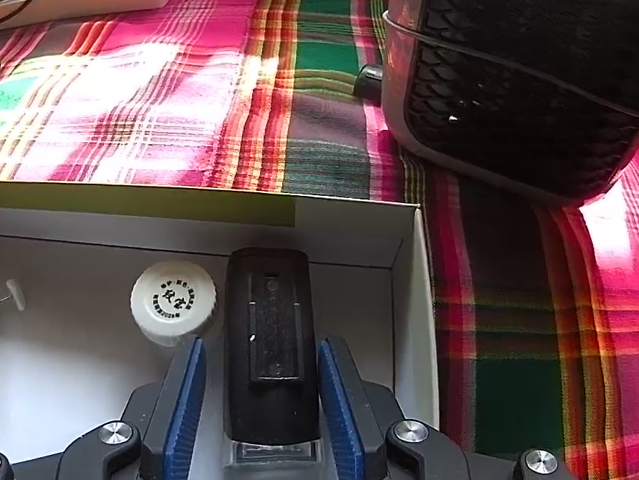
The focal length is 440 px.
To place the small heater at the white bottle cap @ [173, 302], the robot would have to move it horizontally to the left in the image.
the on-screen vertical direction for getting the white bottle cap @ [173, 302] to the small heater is up
